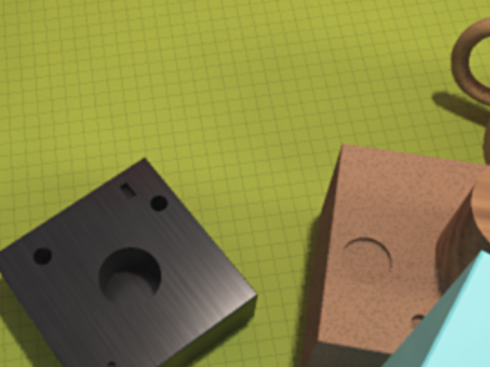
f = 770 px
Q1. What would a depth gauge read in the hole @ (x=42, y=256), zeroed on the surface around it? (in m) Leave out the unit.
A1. 0.016

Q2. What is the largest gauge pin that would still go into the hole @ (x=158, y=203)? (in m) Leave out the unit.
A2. 0.009

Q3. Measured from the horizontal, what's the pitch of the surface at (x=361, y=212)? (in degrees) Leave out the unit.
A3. 0

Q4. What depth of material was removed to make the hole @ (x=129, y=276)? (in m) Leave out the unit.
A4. 0.026

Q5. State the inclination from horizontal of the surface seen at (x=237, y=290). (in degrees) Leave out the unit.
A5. 0

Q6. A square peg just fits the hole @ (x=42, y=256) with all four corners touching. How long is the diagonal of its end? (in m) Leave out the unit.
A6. 0.010

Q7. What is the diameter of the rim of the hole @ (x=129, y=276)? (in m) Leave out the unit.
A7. 0.032

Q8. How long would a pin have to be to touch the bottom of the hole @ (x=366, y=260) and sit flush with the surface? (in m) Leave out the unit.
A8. 0.003

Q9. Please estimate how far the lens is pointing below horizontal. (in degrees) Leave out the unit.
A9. 63

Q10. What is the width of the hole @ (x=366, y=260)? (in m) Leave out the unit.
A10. 0.022

